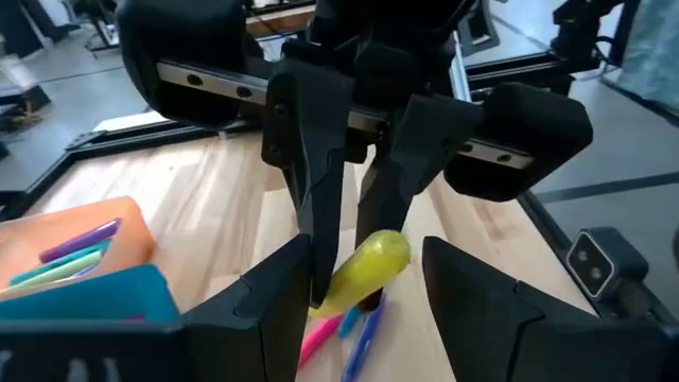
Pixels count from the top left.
Suppose a camera move to centre the purple marker at column 102, row 232 is too large. Which side of centre will the purple marker at column 102, row 232 end up on, right or left? Answer: right
Cutting the print down the middle and keeping only the right piece, would you still have most of the purple marker at column 102, row 232? Answer: no
